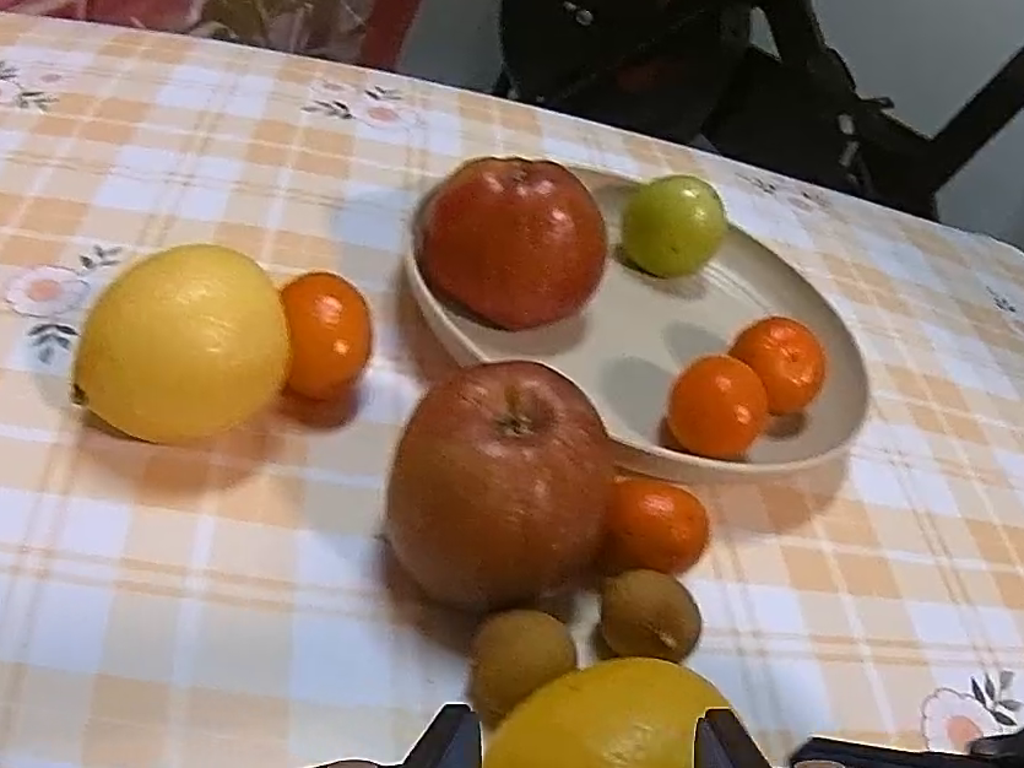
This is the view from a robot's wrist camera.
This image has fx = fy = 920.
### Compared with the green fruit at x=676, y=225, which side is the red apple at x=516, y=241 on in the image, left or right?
Left.

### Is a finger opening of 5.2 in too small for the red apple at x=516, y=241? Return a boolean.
False

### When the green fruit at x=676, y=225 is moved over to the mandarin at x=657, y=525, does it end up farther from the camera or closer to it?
Closer.

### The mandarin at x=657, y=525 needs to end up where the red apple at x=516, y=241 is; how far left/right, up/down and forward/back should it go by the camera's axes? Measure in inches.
Left 1.7 in; up 3.8 in; forward 1.8 in.

